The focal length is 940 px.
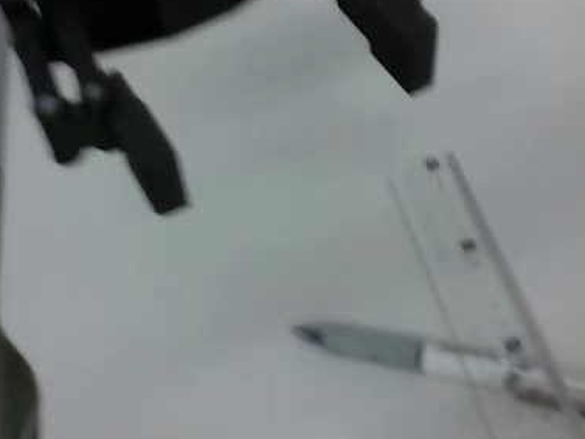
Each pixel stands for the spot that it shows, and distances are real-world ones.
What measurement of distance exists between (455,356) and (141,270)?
150 millimetres

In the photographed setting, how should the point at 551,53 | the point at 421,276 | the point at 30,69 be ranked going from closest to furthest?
the point at 30,69
the point at 421,276
the point at 551,53

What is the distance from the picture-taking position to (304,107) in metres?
0.45

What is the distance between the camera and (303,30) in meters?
0.48

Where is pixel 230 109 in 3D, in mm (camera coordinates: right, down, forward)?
(-31, -54, 462)

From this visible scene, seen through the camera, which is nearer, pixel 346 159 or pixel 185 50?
pixel 346 159

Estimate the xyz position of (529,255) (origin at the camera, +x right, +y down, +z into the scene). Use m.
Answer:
(0.090, 0.014, 0.362)

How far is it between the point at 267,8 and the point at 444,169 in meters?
0.16

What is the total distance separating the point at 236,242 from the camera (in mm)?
410

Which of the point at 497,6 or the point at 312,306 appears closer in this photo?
the point at 312,306

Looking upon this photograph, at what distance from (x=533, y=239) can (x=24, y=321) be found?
0.22 m

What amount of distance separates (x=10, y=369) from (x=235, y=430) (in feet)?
3.54

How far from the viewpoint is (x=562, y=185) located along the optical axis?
1.232 feet

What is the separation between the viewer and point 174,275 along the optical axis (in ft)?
1.34

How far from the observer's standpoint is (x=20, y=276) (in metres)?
0.44

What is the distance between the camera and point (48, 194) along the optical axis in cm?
46.6

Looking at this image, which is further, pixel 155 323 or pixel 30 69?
pixel 155 323

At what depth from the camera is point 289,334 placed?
37.4 centimetres

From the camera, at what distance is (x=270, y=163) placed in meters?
0.43

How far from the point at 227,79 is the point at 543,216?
182mm

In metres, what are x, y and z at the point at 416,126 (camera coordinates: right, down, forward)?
(0.055, -0.041, 0.417)

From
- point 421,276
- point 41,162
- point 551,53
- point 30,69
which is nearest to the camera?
point 30,69

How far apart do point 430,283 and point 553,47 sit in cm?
13.0
